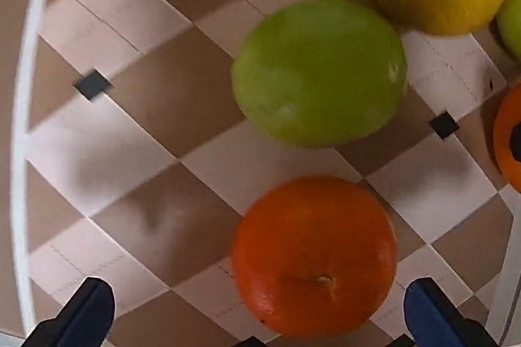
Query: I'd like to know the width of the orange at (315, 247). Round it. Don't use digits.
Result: six centimetres
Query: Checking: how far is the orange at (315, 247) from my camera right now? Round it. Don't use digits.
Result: twelve centimetres
